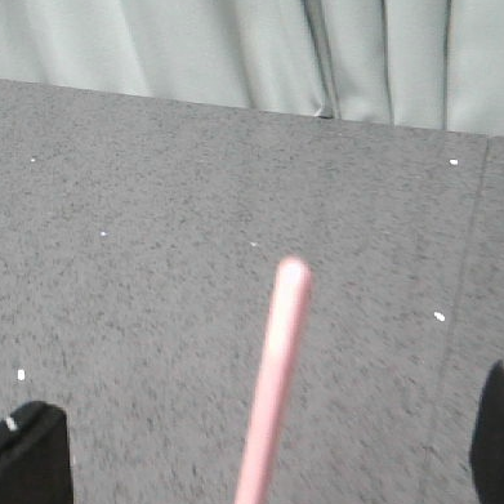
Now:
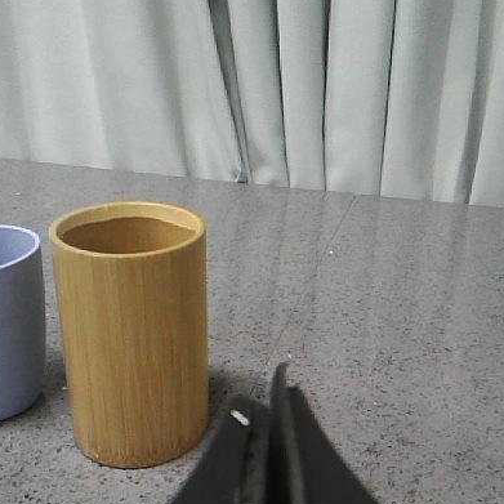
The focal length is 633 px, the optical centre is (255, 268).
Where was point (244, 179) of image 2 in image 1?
[328, 114]
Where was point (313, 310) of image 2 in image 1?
[456, 440]
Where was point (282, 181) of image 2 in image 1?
[382, 115]
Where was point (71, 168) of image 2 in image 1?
[99, 98]
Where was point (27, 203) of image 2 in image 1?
[45, 180]
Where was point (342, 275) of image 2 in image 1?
[490, 344]
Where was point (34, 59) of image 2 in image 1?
out of view
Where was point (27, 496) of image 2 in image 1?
out of view
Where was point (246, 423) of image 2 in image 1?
on the gripper
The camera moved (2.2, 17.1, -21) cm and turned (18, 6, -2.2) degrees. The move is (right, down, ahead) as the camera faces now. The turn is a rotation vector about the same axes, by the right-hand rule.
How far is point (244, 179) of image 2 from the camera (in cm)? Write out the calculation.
In image 1: (328, 114)
Lens distortion: small
With the camera's turn undone = (328, 114) rotated by (-18, -6, 2.2) degrees = (262, 318)
Shift in y = 318 − 179 = 139 px
Pixels from centre = 318 − 268 = 50 px
Depth = (focal length × move down − pixels from centre × move ahead) ÷ shift = (633 × 17.1 − 50 × (-21)) ÷ 139 = (10824.3 − (-1050)) ÷ 139 = 11874.3 ÷ 139 = 85.4 cm
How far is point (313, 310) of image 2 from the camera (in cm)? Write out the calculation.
In image 1: (456, 440)
Lens distortion: small
With the camera's turn undone = (456, 440) rotated by (-18, -6, 2.2) degrees = (398, 681)
Shift in y = 681 − 310 = 371 px
Pixels from centre = 681 − 268 = 413 px
Depth = (focal length × move down − pixels from centre × move ahead) ÷ shift = (633 × 17.1 − 413 × (-21)) ÷ 371 = (10824.3 − (-8673)) ÷ 371 = 19497.3 ÷ 371 = 52.6 cm
